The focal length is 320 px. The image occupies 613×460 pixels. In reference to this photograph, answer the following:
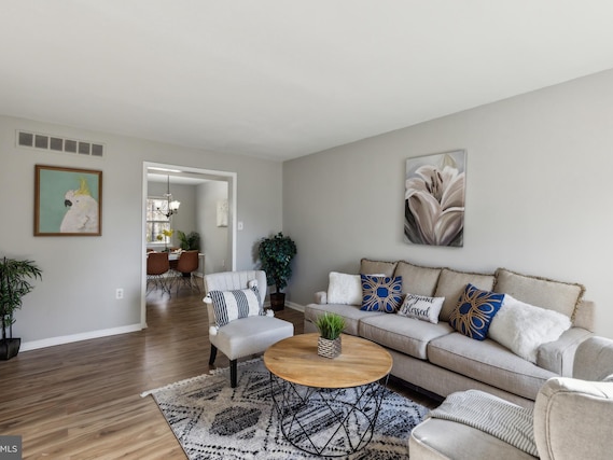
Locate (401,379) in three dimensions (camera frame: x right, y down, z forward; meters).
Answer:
(0.77, 1.23, 2.69)

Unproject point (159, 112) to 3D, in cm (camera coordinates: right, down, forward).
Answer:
(-142, -114, 305)

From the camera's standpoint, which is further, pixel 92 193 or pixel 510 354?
pixel 92 193

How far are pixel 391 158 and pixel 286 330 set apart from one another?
88.3 inches

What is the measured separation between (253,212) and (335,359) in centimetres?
338

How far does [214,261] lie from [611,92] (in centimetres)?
667

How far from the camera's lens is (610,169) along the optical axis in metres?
2.36

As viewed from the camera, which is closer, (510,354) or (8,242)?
(510,354)

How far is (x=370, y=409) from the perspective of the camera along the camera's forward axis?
2296 millimetres

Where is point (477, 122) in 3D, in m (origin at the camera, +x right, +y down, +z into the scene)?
(1.56, -0.98, 3.02)

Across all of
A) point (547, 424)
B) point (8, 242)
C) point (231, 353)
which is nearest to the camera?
point (547, 424)

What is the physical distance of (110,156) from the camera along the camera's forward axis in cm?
370

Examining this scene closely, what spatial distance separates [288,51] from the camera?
80.1 inches

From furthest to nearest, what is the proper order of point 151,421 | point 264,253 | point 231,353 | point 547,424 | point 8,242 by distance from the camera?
point 264,253, point 8,242, point 231,353, point 151,421, point 547,424

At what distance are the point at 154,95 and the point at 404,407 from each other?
10.3ft

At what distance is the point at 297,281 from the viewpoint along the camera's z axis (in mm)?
5026

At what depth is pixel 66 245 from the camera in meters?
3.44

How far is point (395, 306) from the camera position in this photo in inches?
125

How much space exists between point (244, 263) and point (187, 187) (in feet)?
13.9

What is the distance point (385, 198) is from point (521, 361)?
213 cm

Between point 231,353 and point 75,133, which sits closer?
point 231,353

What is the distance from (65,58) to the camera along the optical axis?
6.75ft

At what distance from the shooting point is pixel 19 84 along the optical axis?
7.93 feet
